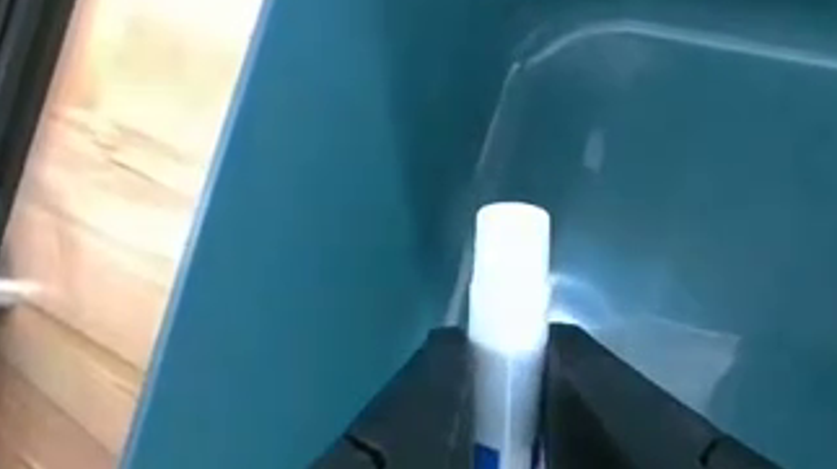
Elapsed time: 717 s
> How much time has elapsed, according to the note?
717 seconds
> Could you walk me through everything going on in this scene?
Dark gripper fingers at the bottom of the view hold a white, marker-like object with a bit of blue on it. Behind it is a teal plastic container with a shiny interior. On the left, a light wooden surface is visible beside a dark edge.
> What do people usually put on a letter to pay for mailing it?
A postage stamp
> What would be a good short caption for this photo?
Gripper holding a white marker-like object over a teal bin
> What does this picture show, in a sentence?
A gripper holds a white, pen-shaped object with some blue on it over a teal plastic container.
